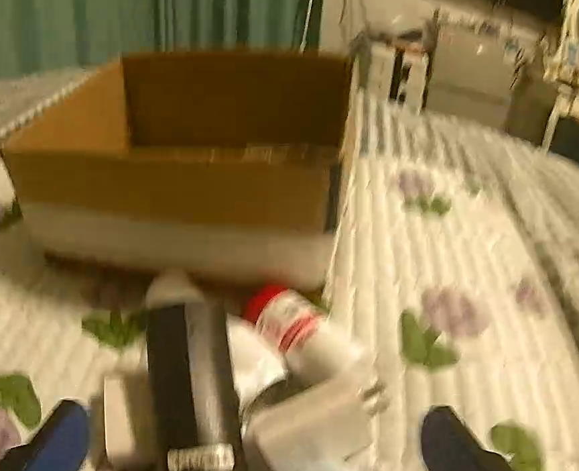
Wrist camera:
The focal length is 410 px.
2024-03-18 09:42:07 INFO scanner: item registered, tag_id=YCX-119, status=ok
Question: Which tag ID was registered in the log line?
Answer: The registered tag ID was YCX-119.

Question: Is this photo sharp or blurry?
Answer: Rather blurry and soft

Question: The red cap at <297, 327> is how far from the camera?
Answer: 8.7 inches

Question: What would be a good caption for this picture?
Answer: An open cardboard box and a small pile of objects sit on a floral bedspread.

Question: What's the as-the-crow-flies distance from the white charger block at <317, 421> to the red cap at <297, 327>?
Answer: 2.3 inches

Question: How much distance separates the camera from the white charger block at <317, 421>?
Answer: 6.8 inches

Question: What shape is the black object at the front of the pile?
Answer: It is a long, narrow rectangular shape.

